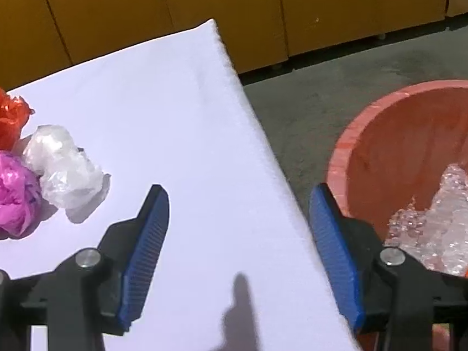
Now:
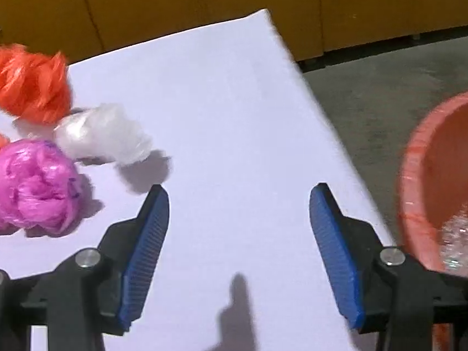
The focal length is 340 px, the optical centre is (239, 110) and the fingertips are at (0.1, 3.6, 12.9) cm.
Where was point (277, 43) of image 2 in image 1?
[219, 52]
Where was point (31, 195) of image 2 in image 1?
out of view
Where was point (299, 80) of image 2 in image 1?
[238, 87]
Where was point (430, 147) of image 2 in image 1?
[360, 143]
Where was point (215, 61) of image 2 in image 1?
[163, 72]
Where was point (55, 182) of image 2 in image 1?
[13, 188]
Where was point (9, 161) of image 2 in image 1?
out of view
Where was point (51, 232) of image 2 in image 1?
[12, 234]
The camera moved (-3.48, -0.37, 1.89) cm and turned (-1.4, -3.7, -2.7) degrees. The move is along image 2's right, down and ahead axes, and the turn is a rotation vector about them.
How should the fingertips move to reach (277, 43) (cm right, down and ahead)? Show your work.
Same point in image 1: (219, 52)
Lens distortion: small
Without the rotation = (219, 52) rotated by (1.4, 3.7, 2.7) degrees = (244, 43)
Disparity in x = 244 - 277 = -33 px
Pixels from centre = 244 - 239 = 5 px
Depth = (focal length × move right - pixels from centre × move ahead) / disparity = (340 × (-3.48) - 5 × 1.89) / (-33) = (-1183.2 - 9.45) / (-33) = -1192.65 / (-33) = 36.1 cm
Right of the camera = (x - centre x) × depth / focal length = (277 - 239) × 36.1 / 340 = 4.0 cm
Down from the camera = (y - centre y) × depth / focal length = (43 - 110) × 36.1 / 340 = -7.1 cm
From the fingertips = (right, down, depth) - fingertips = (4.0, -7.1, 36.1) - (0.1, 3.6, 12.9) = (3.9, -10.7, 23.2) cm
Between the fingers? no
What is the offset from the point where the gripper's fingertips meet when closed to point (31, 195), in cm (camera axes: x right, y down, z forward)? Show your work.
Same point in image 1: out of view, so can't triangulate
Depth ≈ 20.7 cm
Right of the camera ≈ -15.1 cm
Down from the camera ≈ 6.2 cm
From the fingertips = (right, down, depth) - fingertips = (-15.1, 6.2, 20.7) - (0.1, 3.6, 12.9) = (-15.2, 2.6, 7.8) cm
Between the fingers? no
